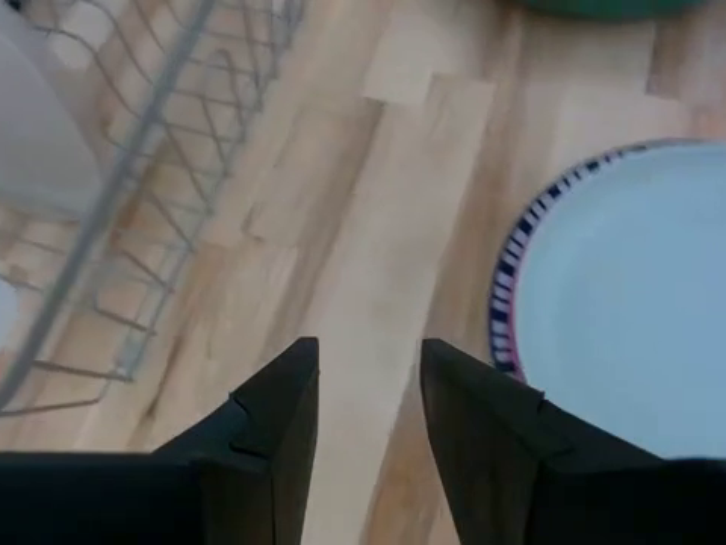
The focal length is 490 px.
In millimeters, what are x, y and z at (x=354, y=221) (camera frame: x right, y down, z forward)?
(-6, -32, 315)

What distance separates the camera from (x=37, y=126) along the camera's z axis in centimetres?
23.8

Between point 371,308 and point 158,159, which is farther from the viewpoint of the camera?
point 158,159

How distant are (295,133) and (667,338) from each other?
0.25 meters

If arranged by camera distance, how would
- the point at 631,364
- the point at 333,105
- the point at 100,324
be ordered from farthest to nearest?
the point at 333,105 > the point at 100,324 > the point at 631,364

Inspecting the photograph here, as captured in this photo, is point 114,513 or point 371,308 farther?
point 371,308

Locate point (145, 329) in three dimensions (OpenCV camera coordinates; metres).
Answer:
(-0.138, 0.036, 0.299)

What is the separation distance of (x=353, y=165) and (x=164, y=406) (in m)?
0.19

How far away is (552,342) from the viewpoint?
0.26 m

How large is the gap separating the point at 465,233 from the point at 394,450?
0.14m

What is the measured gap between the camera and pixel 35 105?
0.745 ft

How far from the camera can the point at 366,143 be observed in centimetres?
33.3

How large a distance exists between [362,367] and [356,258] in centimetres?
6.7

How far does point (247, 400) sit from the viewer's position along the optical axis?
73 mm

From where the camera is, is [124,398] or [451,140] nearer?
[124,398]

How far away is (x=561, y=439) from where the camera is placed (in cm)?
6.4

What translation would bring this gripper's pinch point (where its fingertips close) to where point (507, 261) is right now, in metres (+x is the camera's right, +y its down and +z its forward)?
(0.074, -0.026, 0.153)

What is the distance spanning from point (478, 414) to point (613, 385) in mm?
218

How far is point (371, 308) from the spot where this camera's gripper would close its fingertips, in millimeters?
186

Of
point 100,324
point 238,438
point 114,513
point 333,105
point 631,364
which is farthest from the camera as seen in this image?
point 333,105

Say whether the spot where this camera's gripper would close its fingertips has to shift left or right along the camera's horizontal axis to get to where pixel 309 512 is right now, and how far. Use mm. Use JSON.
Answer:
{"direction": "left", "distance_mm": 31}

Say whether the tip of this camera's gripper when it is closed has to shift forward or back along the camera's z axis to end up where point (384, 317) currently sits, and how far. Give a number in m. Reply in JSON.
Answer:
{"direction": "forward", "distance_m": 0.184}

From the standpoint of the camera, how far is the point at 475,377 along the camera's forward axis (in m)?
0.08

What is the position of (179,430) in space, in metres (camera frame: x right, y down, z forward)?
(-0.108, 0.093, 0.279)

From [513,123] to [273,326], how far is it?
204 millimetres

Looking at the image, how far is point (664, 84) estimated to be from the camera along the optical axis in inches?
13.10

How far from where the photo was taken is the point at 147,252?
1.038 ft
